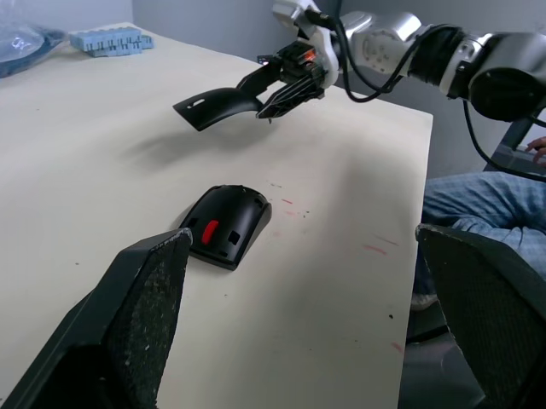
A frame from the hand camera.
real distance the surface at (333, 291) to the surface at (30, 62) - 55.1 centimetres
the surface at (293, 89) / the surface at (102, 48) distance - 42.1 centimetres
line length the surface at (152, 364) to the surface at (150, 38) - 76.8 centimetres
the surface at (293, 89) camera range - 38.7 centimetres
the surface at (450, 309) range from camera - 8.4 centimetres
